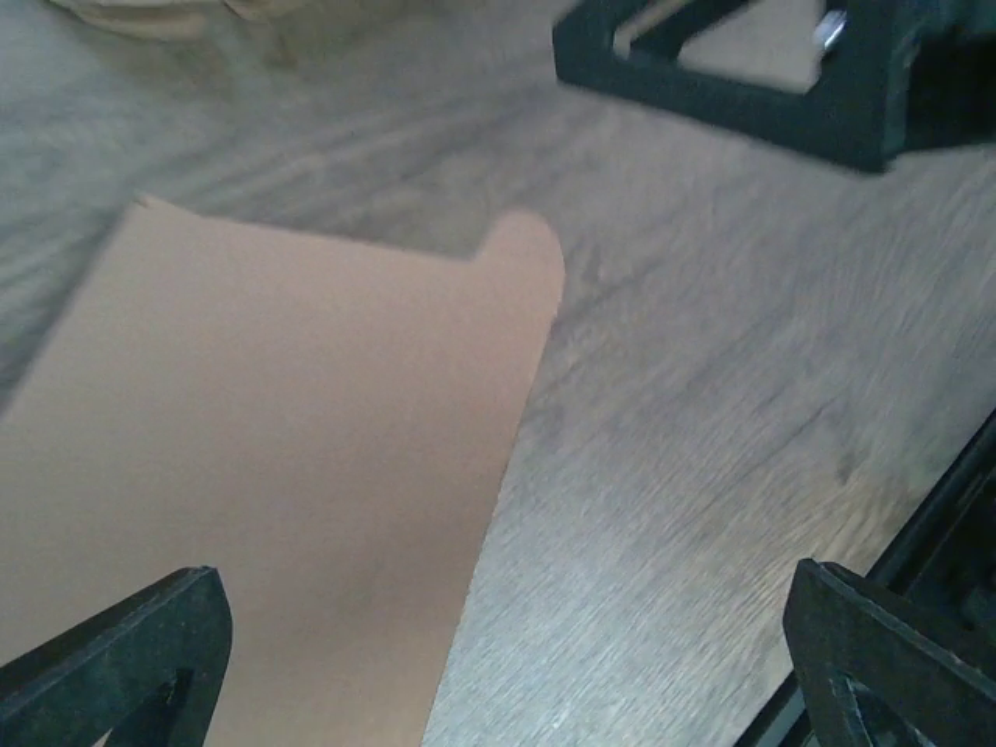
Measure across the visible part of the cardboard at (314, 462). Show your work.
Actual size ≈ 18.4 cm
Endpoints: (32, 373), (489, 517)
Apparent size = √((489 − 32)² + (517 − 373)²) = 479 px
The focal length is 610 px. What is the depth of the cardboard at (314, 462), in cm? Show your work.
Depth = focal length × actual size ÷ apparent size = 610 × 18.4 ÷ 479 = 23.4 cm
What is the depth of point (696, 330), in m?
0.321
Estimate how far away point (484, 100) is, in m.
0.318
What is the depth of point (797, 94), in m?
0.118
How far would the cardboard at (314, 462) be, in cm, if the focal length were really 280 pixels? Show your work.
Depth = focal length × actual size ÷ apparent size = 280 × 18.4 ÷ 479 = 10.8 cm
